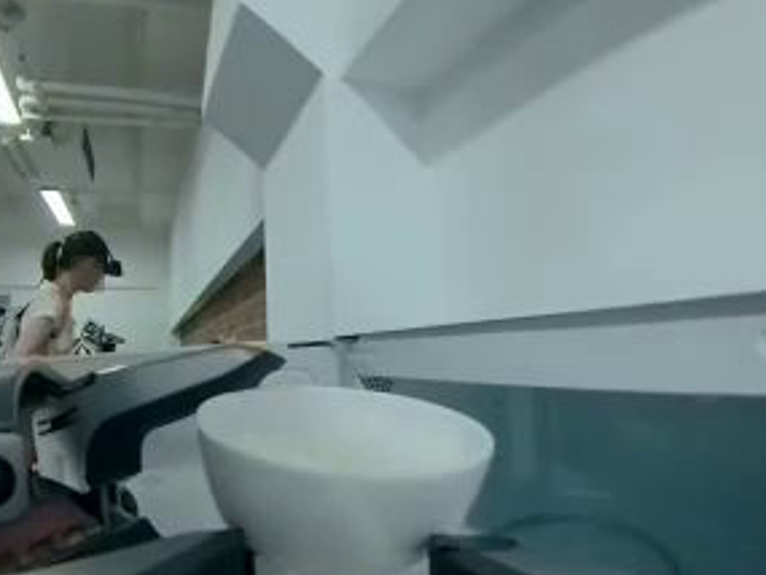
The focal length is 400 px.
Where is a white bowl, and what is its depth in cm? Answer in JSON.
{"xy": [334, 479], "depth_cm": 10.0}
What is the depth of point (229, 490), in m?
0.109
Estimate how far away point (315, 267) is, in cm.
65.1
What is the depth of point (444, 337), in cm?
22.2
